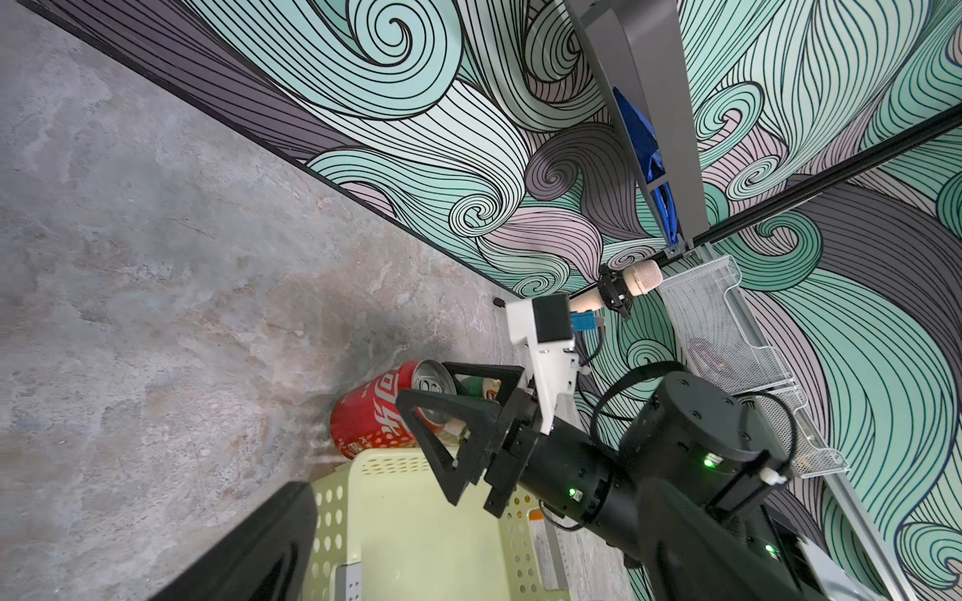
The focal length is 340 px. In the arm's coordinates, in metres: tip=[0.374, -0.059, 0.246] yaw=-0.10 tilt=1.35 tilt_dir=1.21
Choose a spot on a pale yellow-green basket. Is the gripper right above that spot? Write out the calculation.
Pale yellow-green basket: pixel (432, 549)
Spot straight below the gripper: (183, 580)
Offset right in the picture ≈ 0.213 m
Offset up in the picture ≈ 0.043 m
Picture right, in the arm's axes = (cos(yaw), sin(yaw)) = (cos(-0.10), sin(-0.10)) = (0.995, -0.100)
Picture up, in the arm's axes = (-sin(yaw), cos(yaw)) = (0.100, 0.995)
Move = offset right · picture right + offset up · picture up = 0.213 · (0.995, -0.100) + 0.043 · (0.100, 0.995) = (0.216, 0.021) m
New position = tip + move = (0.374, -0.059) + (0.216, 0.021) = (0.590, -0.038) m
Length of the move = √(0.216² + 0.021²) = 0.217 m
Lined up (within 0.02 m)? 0.217 ≥ 0.02, so no
